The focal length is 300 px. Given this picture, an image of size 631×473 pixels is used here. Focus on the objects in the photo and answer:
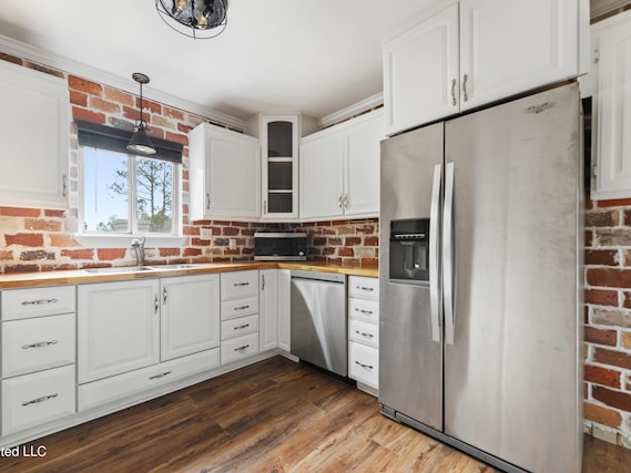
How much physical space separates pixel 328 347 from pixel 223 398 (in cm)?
85

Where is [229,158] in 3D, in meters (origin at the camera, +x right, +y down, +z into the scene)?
(-0.82, -0.74, 2.83)

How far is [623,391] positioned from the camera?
5.36 feet

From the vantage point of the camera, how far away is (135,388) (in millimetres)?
1988

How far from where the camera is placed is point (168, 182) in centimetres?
277

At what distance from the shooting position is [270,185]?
309cm

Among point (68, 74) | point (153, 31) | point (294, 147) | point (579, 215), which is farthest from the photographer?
point (294, 147)

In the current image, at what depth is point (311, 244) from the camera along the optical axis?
3.36 m

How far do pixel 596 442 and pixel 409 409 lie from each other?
97 cm

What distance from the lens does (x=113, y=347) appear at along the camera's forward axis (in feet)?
6.24

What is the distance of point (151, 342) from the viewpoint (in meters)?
2.07

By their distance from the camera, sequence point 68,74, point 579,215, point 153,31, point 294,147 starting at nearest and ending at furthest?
1. point 579,215
2. point 153,31
3. point 68,74
4. point 294,147

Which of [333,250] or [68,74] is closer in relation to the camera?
[68,74]

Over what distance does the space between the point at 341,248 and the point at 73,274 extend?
2168mm

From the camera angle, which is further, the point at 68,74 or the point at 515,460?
the point at 68,74

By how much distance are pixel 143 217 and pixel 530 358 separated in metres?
2.83

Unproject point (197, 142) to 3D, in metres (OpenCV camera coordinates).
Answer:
(-1.08, -0.87, 2.74)

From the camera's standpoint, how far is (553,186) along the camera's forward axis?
132 cm

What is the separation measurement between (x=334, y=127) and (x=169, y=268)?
186 cm

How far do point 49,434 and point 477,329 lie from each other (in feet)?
7.99

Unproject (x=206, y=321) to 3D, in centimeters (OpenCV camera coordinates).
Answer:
(-87, 68, 237)

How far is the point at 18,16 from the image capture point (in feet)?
5.53

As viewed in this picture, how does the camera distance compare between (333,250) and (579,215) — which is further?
(333,250)
